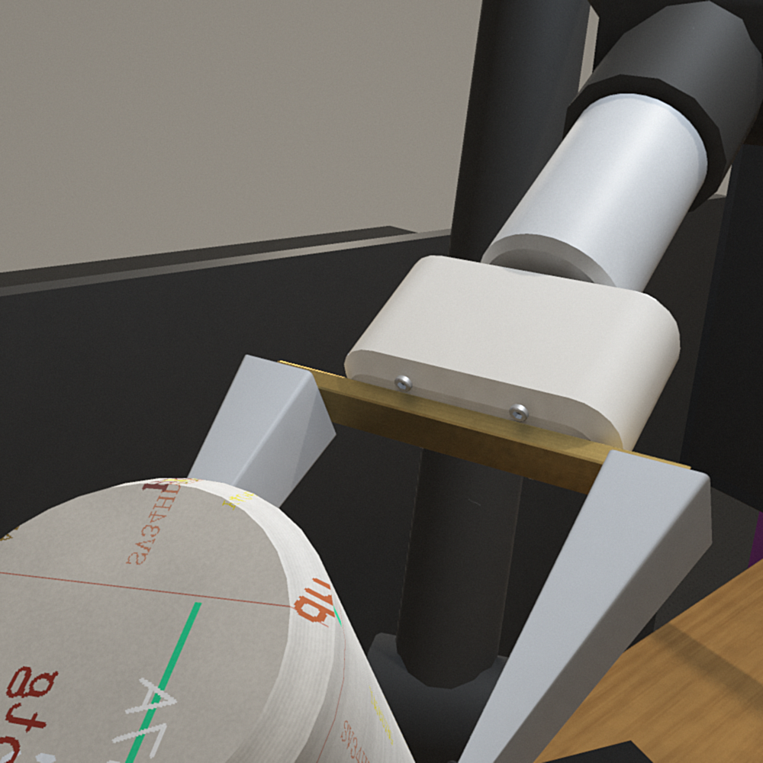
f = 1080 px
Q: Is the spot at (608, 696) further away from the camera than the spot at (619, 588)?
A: Yep.
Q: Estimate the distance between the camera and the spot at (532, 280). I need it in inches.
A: 11.7
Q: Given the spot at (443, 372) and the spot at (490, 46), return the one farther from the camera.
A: spot at (490, 46)
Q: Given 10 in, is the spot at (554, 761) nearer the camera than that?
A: Nope.
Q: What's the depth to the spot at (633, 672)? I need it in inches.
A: 36.5
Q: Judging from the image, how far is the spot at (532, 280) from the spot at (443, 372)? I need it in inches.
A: 1.6
